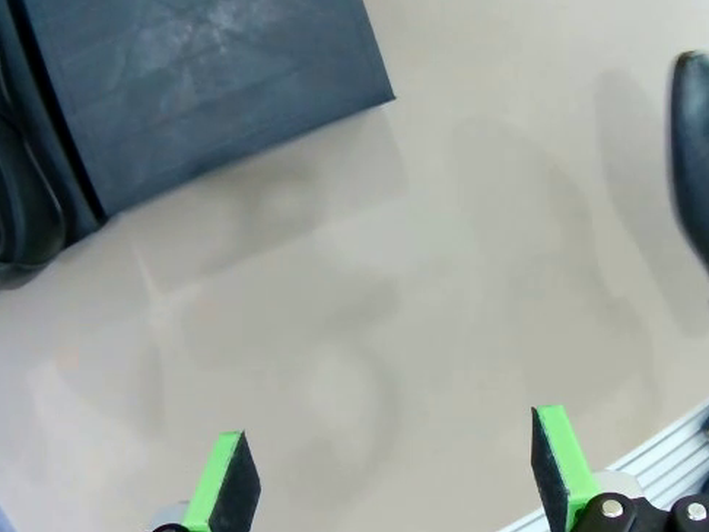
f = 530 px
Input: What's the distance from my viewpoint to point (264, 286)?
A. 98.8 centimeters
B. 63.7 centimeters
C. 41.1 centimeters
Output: C
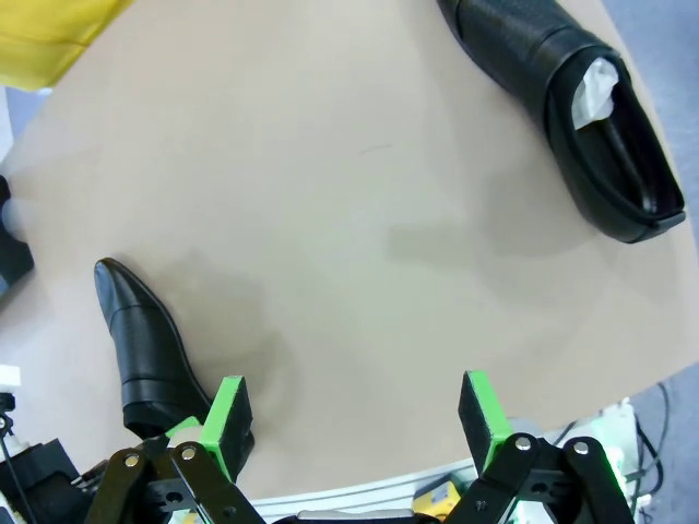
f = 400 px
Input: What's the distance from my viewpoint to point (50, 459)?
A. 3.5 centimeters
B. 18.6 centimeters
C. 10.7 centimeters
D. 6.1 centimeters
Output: B
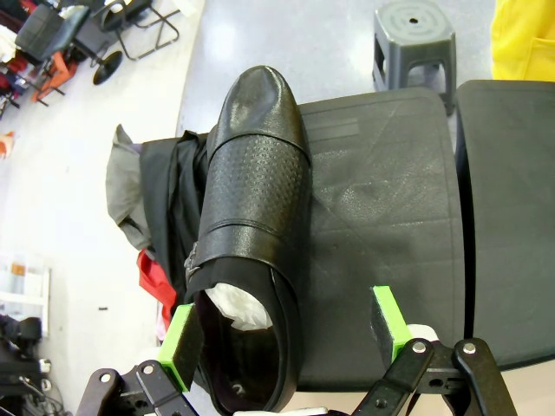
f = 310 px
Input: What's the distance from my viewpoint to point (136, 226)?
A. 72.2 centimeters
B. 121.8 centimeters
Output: A
